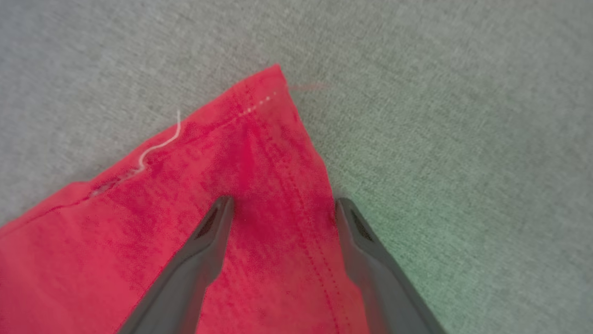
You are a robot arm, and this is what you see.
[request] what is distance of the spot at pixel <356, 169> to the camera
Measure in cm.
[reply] around 11.0 cm
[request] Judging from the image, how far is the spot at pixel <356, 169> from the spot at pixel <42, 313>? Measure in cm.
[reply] around 15.4 cm
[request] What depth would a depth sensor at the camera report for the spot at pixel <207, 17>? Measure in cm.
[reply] around 9.9 cm
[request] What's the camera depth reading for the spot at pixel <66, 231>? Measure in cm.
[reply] around 10.4 cm
